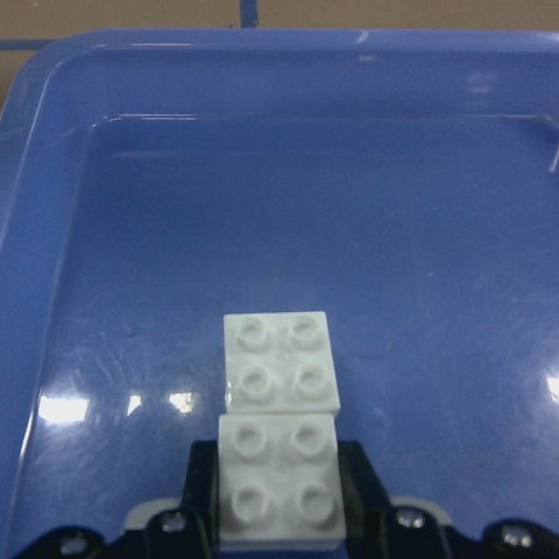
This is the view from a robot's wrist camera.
Pointing the fingers straight at the blue plastic tray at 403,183 calls for a shift of 5.9 centimetres to the right and 9.0 centimetres up.
In the end effector frame, the vertical misalignment between the approach axis and the block at 278,354 is 3.5 centimetres up.
The block at 278,354 lies ahead of the gripper tips, along the gripper axis, by 0.6 centimetres.
Moving straight along its axis, the tool tip reaches the level of the blue plastic tray after 8.0 centimetres.
